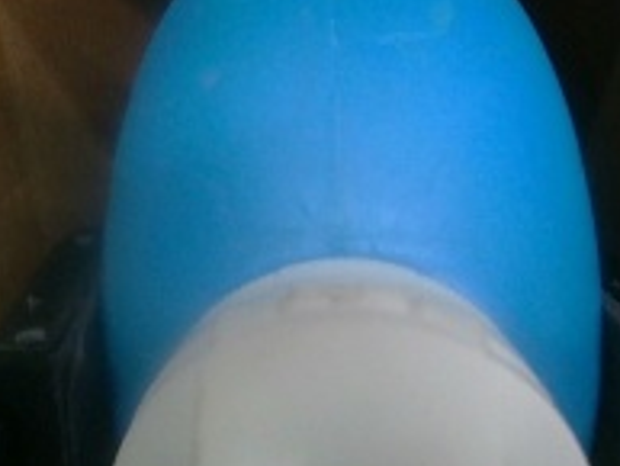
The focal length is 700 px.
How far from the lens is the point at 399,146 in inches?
2.86

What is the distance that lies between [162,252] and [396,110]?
0.095 ft

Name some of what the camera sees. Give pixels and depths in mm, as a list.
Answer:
- blue bottle (345, 130): 72 mm

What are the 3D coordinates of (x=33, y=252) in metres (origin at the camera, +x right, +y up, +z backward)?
(-0.033, -0.002, -0.080)

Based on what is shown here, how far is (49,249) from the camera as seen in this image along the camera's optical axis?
8.5 cm

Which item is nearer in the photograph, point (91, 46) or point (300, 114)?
point (300, 114)

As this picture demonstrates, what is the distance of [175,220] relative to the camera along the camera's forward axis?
0.242ft

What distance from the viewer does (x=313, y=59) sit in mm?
74

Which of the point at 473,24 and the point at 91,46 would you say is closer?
the point at 473,24

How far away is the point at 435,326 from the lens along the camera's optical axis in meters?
0.062

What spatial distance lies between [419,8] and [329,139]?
1.9 centimetres

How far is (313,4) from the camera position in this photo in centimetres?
7.6

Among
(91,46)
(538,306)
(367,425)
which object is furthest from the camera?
(91,46)

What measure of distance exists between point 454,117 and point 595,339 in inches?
1.16

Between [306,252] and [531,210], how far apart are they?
0.082 feet

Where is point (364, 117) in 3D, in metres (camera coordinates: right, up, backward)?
(0.005, 0.012, -0.073)

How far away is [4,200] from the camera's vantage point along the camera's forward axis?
0.244 feet

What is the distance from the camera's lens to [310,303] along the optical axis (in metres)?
0.064
